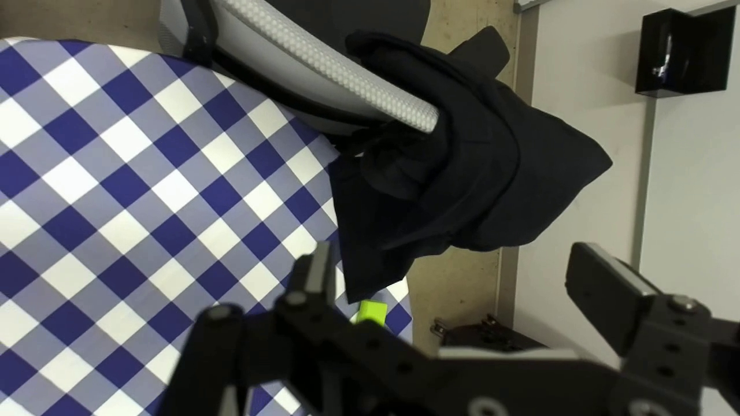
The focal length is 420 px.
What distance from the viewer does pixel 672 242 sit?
3.710 ft

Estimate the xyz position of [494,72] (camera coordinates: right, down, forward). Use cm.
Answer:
(26.0, -28.8, 89.1)

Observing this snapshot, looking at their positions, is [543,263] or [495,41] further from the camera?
[543,263]

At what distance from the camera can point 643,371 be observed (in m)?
0.08

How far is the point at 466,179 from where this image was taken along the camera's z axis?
0.32 meters

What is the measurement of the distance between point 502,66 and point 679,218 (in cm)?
66.4

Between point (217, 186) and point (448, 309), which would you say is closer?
point (217, 186)

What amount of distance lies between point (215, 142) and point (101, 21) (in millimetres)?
889

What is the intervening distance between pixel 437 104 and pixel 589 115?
1.26 m

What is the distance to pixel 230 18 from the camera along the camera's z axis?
483 millimetres

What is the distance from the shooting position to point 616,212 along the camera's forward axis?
128.4 cm

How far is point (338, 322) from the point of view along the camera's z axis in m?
0.10

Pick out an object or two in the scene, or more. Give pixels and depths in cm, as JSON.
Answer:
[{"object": "cloth", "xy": [492, 168], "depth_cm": 32.6}]

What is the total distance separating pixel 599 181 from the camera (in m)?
1.34

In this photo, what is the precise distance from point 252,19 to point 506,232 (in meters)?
0.30

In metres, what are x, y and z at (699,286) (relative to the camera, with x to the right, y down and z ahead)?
(0.832, 0.196, 1.072)

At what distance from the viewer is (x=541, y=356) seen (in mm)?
98

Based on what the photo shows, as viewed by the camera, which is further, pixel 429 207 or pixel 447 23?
pixel 447 23
